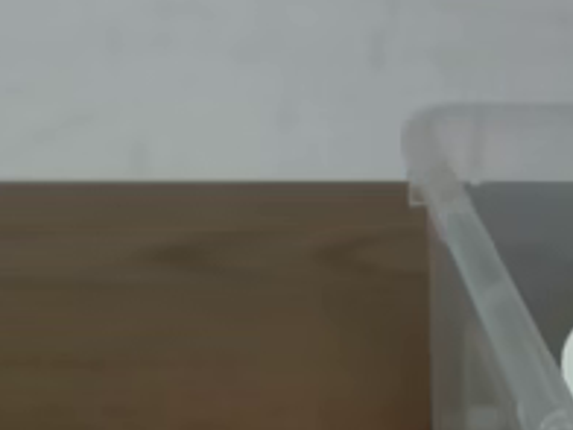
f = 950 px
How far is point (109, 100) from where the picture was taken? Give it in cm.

Somewhere near 60.8 cm.

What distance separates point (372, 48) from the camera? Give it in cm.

Close to 59.0 cm.

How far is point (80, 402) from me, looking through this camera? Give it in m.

The camera is 0.417 m from point (80, 402).

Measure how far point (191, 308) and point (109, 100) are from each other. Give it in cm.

17.6 cm or so.

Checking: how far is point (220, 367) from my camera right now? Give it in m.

Roughly 0.440 m from the viewpoint.

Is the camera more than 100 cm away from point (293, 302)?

no

